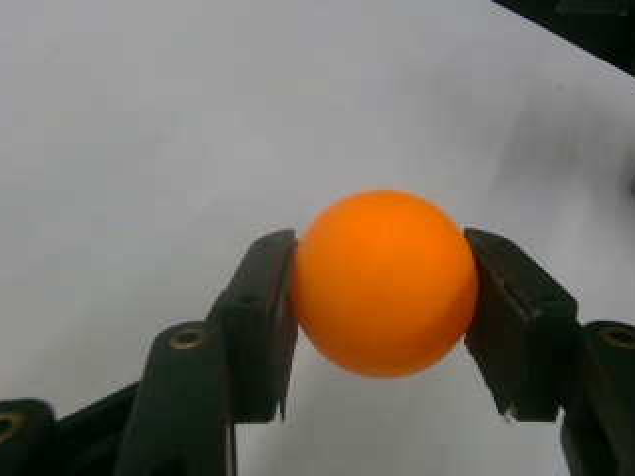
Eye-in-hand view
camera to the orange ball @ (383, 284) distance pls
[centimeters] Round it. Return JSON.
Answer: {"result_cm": 7}
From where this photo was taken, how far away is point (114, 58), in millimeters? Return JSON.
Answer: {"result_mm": 238}
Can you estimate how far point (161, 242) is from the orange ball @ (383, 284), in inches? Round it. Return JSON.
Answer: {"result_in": 5}
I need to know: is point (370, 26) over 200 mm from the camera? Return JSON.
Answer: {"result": true}
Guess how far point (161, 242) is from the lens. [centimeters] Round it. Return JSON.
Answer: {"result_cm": 18}
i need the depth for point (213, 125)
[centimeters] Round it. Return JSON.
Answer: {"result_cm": 23}
